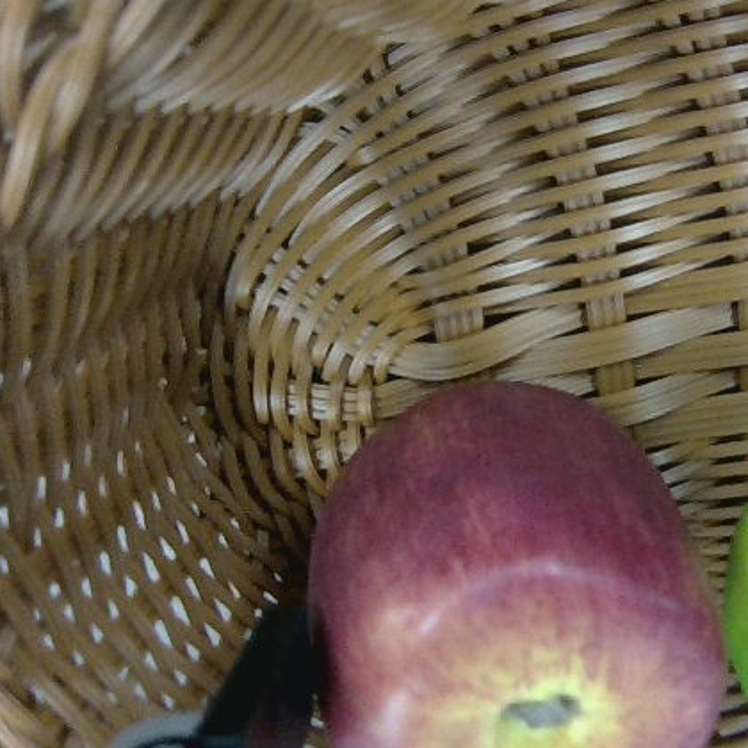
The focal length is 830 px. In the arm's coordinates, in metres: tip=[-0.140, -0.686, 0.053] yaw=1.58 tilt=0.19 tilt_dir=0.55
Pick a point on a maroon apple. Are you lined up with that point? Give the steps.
Maroon apple: pixel (510, 586)
Where the gripper would land: (556, 621)
Offset right in the image ≈ -0.012 m
Offset up in the image ≈ 0.025 m
Image right, in the arm's axes = (cos(yaw), sin(yaw)) = (cos(1.58), sin(1.58)) = (-0.009, 1.000)
Image up, in the arm's axes = (-sin(yaw), cos(yaw)) = (-1.000, -0.009)
Move = offset right × image right + offset up × image up = -0.012 × (-0.009, 1.000) + 0.025 × (-1.000, -0.009) = (-0.025, -0.012) m
Goal = tip + move = (-0.140, -0.686) + (-0.025, -0.012) = (-0.165, -0.698) m
Distance to move = √((-0.025)² + (-0.012)²) = 0.028 m
Lined up (within 0.02 m)? 0.028 ≥ 0.02, so no
